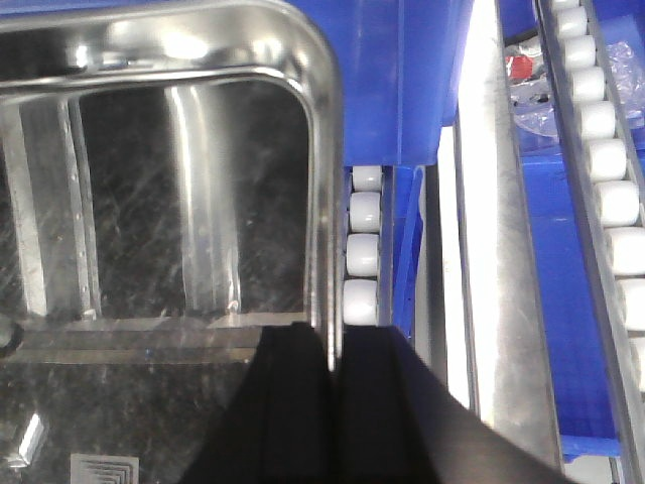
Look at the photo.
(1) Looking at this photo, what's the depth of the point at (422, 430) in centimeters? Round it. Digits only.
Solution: 8
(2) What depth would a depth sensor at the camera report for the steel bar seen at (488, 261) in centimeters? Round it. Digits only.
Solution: 29
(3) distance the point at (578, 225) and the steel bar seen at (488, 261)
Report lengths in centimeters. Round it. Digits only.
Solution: 10
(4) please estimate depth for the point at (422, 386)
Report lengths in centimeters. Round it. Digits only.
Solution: 9
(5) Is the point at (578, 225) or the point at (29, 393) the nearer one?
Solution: point at (29, 393)
